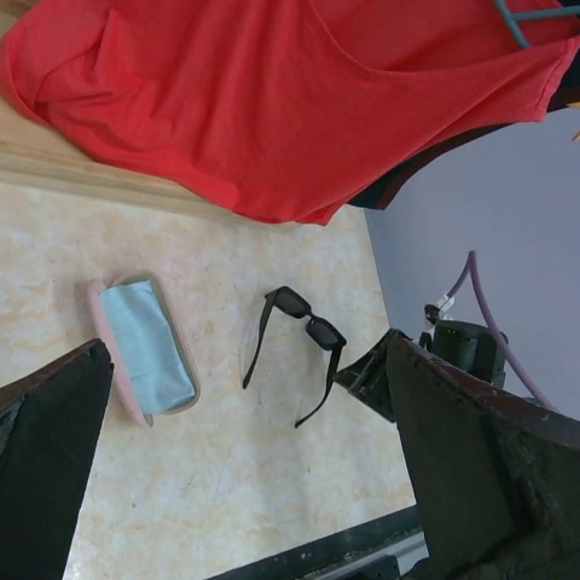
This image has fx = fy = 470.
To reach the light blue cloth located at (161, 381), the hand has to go left.
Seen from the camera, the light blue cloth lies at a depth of 0.508 m.
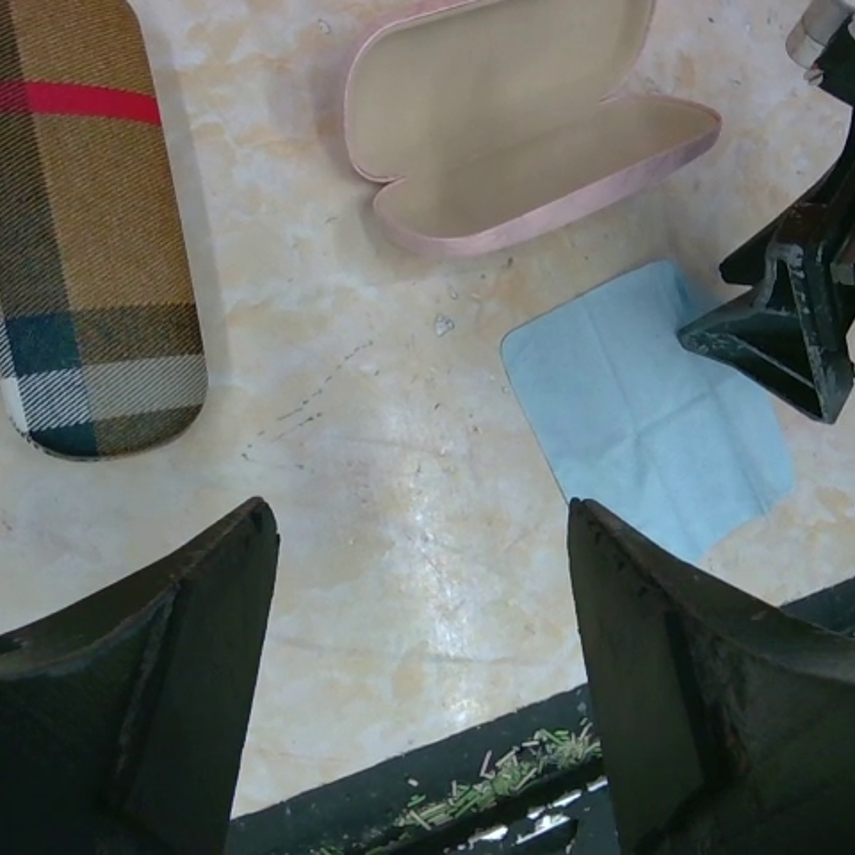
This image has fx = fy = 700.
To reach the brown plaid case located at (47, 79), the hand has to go left.
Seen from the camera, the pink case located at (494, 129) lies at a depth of 0.299 m.
